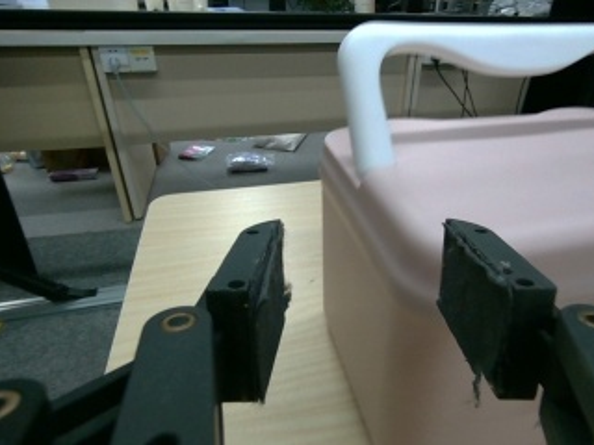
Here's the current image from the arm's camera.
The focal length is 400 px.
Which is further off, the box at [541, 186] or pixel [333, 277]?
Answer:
Pixel [333, 277] is more distant.
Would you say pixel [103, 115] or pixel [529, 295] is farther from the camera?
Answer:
That would be pixel [103, 115].
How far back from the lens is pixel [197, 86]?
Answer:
The depth is 149.6cm.
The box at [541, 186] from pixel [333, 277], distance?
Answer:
13.2cm or so.
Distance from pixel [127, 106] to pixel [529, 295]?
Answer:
roughly 162.5cm
